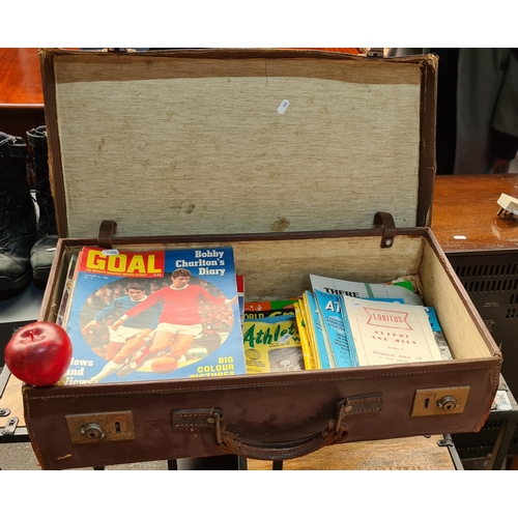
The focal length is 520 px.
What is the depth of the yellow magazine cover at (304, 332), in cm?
109.9
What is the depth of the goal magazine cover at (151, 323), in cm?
102.0
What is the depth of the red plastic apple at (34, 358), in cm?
75.0
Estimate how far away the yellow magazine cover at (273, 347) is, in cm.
112.5
